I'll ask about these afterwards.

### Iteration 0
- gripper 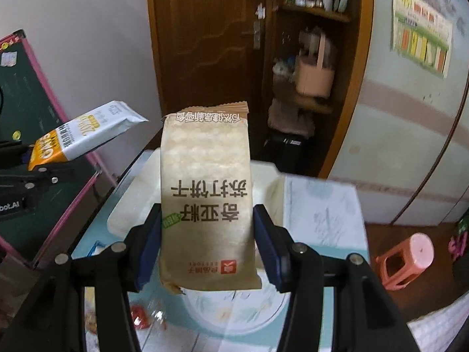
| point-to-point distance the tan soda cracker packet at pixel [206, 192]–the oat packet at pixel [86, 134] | 11 centimetres |
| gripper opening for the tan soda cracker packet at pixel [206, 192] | 5 centimetres |

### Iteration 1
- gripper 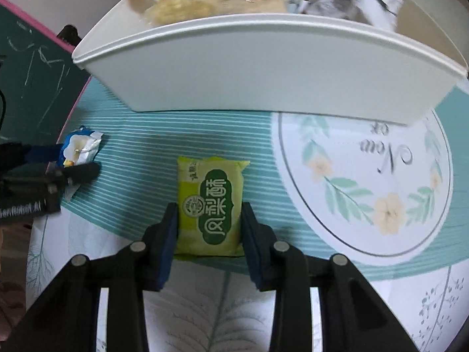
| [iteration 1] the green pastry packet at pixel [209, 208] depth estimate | 11 centimetres |
